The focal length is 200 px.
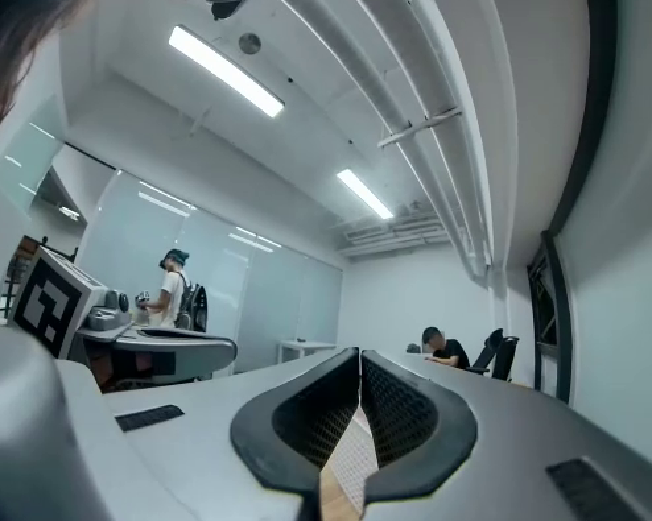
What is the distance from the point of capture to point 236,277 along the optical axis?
2.963 metres

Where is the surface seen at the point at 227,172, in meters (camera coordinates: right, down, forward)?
(-1.590, -1.365, 2.899)

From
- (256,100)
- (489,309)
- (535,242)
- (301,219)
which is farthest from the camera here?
(301,219)

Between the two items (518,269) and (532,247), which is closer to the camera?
(532,247)

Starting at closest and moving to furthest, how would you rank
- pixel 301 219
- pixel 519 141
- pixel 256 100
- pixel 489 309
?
pixel 519 141
pixel 256 100
pixel 489 309
pixel 301 219

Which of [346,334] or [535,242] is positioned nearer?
[535,242]

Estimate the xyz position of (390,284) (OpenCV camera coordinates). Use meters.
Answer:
(1.300, 0.499, 3.906)

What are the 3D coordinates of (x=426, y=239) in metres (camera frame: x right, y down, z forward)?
(1.891, -0.392, 3.405)

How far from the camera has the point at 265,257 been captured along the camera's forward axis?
3314mm

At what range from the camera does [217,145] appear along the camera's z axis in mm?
2760

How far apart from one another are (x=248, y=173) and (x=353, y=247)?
2.561 m

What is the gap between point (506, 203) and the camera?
1.079 m

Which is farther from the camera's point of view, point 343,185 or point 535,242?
point 343,185

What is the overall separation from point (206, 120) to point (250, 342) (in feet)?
10.991

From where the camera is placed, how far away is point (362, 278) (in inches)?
172.92

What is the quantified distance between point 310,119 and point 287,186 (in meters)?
1.631

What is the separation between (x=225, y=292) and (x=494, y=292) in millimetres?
3958

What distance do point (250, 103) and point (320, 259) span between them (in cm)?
297.4

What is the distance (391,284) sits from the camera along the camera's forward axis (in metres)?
3.892

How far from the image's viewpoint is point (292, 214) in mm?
3757

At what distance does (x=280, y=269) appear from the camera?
11.422 ft

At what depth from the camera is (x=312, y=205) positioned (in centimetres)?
411.7

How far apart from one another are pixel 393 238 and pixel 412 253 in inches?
20.61
